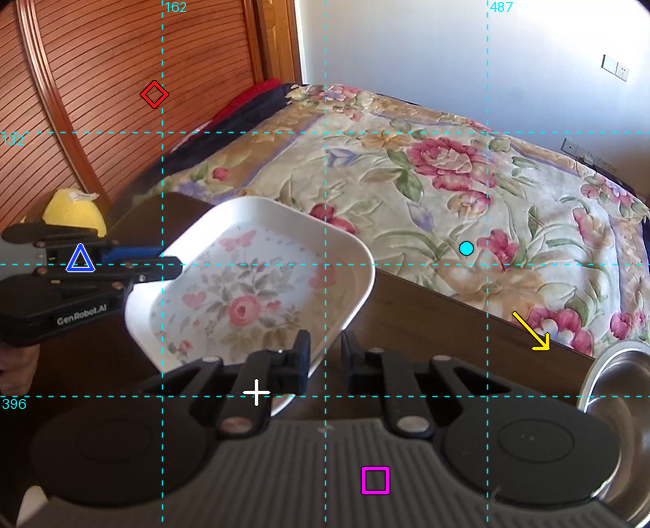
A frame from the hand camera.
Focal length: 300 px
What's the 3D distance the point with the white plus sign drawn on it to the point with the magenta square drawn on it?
As the crow flies, the point with the white plus sign drawn on it to the point with the magenta square drawn on it is 3.9 centimetres.
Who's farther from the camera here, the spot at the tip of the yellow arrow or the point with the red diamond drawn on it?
Of the pair the spot at the tip of the yellow arrow and the point with the red diamond drawn on it, the one farther out is the point with the red diamond drawn on it.
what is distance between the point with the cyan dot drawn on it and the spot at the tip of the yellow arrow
A straight line from the point with the cyan dot drawn on it to the spot at the tip of the yellow arrow would be 44.2 centimetres long.
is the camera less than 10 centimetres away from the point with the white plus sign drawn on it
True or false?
True
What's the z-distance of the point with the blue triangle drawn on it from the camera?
Judging by eye, the point with the blue triangle drawn on it is 16.1 centimetres from the camera.
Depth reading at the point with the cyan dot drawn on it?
The distance from the camera to the point with the cyan dot drawn on it is 57.1 centimetres.
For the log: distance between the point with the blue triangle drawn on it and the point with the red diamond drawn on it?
The 3D distance between the point with the blue triangle drawn on it and the point with the red diamond drawn on it comes to 71.7 centimetres.
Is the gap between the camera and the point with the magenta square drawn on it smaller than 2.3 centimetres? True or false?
False
